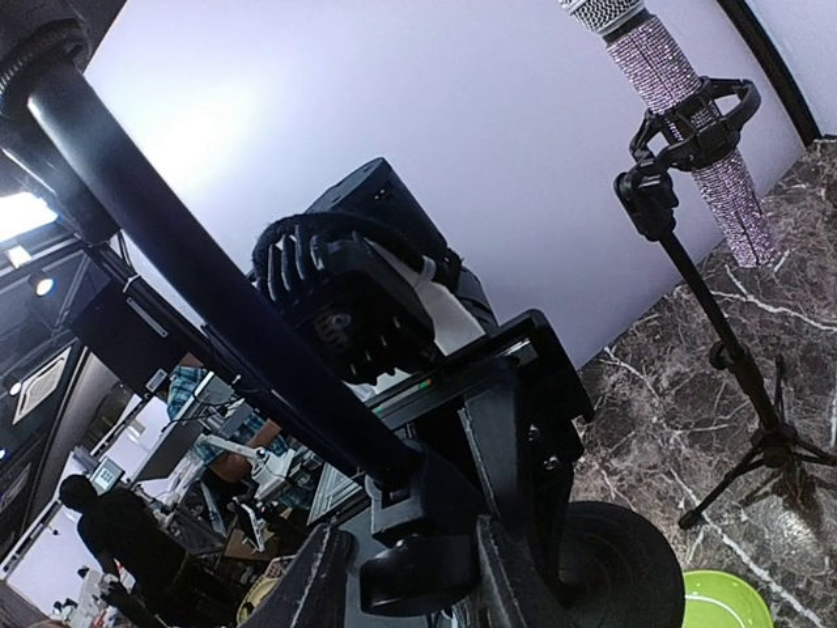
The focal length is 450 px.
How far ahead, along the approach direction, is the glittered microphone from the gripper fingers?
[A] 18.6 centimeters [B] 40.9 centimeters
[A]
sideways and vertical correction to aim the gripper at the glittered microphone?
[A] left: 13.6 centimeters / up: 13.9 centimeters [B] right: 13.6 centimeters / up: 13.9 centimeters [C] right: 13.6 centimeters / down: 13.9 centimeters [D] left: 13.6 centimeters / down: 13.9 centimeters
[B]
